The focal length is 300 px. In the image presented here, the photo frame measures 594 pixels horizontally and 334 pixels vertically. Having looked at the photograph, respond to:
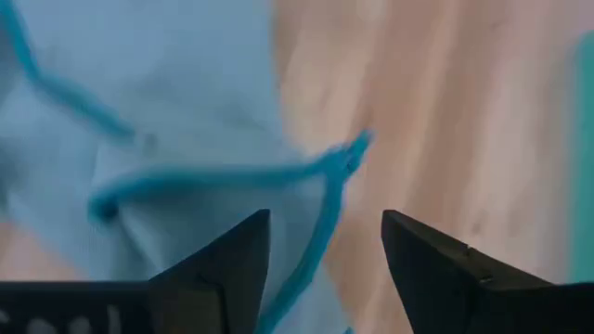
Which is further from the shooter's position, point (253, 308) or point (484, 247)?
point (484, 247)

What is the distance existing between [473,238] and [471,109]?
3.10 inches

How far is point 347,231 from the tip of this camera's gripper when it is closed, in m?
0.060

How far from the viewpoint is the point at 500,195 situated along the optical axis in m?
0.184

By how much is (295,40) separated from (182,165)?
0.091 metres

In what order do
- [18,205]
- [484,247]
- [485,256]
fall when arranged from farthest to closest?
1. [484,247]
2. [18,205]
3. [485,256]

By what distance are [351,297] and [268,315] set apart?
0.045 metres

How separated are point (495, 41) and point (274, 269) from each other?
0.197m

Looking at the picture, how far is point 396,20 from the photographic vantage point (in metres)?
0.180

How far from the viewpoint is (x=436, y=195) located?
0.176 metres

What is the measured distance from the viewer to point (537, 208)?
0.189 metres

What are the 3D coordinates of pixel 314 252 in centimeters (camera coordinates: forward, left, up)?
(15.9, -0.8, -4.5)

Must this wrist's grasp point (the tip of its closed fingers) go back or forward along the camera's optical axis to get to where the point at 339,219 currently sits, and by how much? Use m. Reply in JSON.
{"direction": "forward", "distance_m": 0.055}

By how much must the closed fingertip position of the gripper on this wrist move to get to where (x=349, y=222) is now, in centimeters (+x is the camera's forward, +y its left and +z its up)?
(5.6, -1.8, -1.1)

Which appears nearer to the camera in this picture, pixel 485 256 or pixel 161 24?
pixel 485 256

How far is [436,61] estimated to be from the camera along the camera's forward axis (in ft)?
0.600

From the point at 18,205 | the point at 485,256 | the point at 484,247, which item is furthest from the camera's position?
the point at 484,247

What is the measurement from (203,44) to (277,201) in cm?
9.0

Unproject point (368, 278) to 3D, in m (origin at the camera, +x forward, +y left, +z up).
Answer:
(0.165, -0.038, -0.061)

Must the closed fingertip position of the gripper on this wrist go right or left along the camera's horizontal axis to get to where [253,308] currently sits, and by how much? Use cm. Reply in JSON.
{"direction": "left", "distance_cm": 2.3}

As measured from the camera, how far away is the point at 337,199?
0.540 ft

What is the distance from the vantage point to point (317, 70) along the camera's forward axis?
16.8cm

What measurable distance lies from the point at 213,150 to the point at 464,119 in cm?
15.0

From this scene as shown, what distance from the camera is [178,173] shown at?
0.146m

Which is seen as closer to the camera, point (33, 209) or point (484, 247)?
point (33, 209)

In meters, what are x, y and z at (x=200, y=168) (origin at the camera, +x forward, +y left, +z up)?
(0.148, 0.048, 0.000)

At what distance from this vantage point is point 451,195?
0.178m
